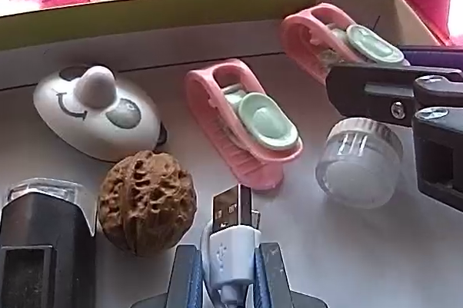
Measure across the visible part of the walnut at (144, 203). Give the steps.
Actual size ≈ 2.8 cm
Endpoints: (109, 240), (181, 167)
Size in pixels = √((181 − 109)² + (240 − 167)²) = 103 px
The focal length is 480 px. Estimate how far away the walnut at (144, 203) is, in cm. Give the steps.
Depth = focal length × actual size / size in pixels = 480 × 2.8 / 103 = 13.0 cm
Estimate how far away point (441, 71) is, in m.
0.124
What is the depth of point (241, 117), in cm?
14.9
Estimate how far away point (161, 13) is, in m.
0.163
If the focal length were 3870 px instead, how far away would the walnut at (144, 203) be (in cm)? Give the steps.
Depth = focal length × actual size / size in pixels = 3870 × 2.8 / 103 = 105.2 cm
